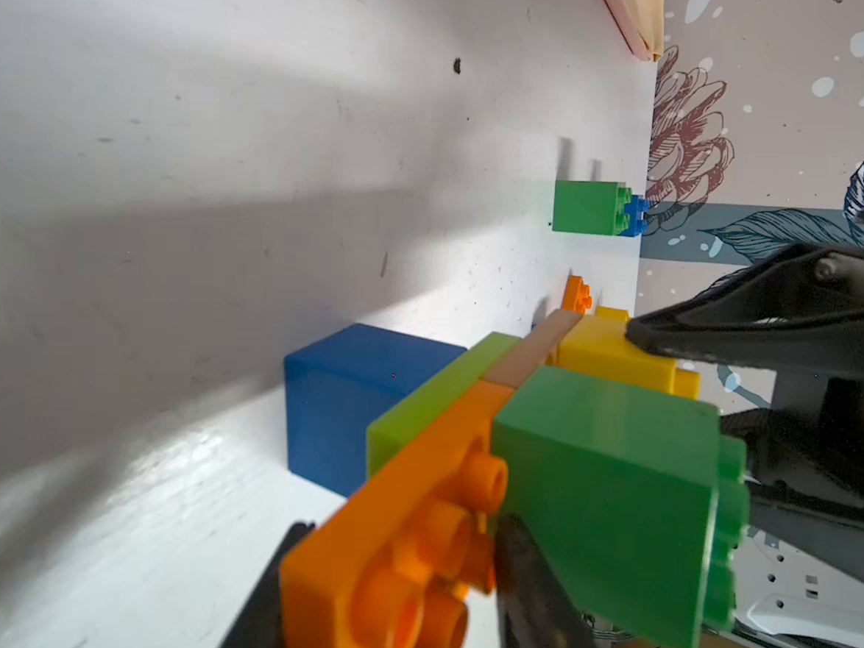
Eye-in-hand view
**To stretch a string straight from the camera to one object, which needs the shorter string, the orange brick seen at <383, 577> or the blue brick seen at <352, 400>?**
The orange brick

**A robot must accept the correct claim about distance to the camera. Which does it accept: the orange brick seen at <383, 577> is nearer or the blue brick seen at <352, 400> is nearer?**
The orange brick is nearer

